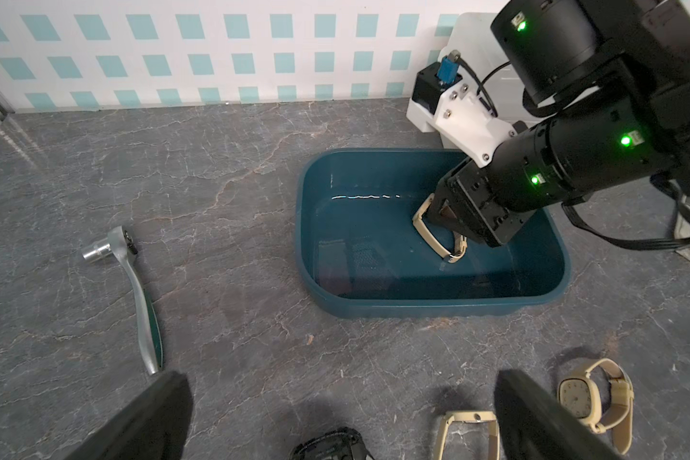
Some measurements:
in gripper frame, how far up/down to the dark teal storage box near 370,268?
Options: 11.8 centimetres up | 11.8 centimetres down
11.8 centimetres down
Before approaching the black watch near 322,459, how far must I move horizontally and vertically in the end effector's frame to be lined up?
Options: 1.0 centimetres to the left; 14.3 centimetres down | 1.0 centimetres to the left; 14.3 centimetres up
1.0 centimetres to the left; 14.3 centimetres down
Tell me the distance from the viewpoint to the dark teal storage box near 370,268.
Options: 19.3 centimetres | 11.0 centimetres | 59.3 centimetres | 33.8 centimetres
33.8 centimetres
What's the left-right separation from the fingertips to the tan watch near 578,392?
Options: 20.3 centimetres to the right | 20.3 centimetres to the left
20.3 centimetres to the right
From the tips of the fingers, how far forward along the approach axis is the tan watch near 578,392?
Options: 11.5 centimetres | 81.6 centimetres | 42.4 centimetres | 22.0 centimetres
11.5 centimetres
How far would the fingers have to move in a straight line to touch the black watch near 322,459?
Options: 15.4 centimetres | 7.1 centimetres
15.4 centimetres
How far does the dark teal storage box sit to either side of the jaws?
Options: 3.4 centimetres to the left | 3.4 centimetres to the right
3.4 centimetres to the right
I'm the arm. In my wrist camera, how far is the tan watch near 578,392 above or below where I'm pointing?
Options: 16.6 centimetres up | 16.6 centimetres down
16.6 centimetres down
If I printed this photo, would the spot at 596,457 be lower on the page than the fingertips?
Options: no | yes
yes
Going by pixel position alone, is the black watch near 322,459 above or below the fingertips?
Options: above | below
below
